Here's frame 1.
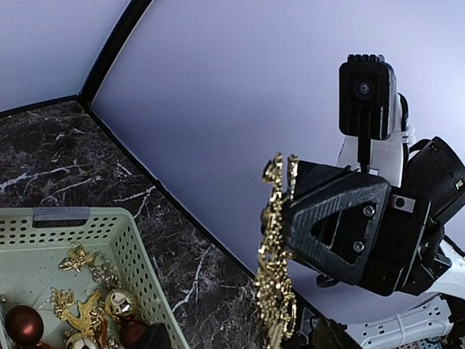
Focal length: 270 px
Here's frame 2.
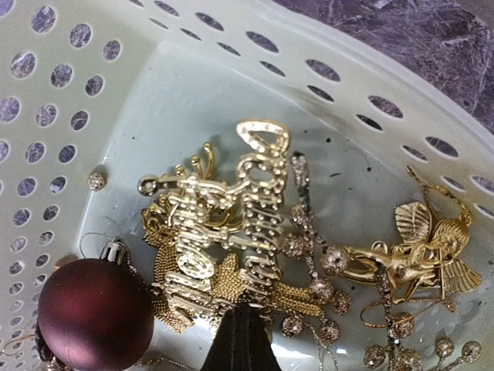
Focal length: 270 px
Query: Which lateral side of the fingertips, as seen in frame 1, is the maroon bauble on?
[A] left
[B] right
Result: A
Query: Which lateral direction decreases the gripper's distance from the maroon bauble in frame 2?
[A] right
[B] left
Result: B
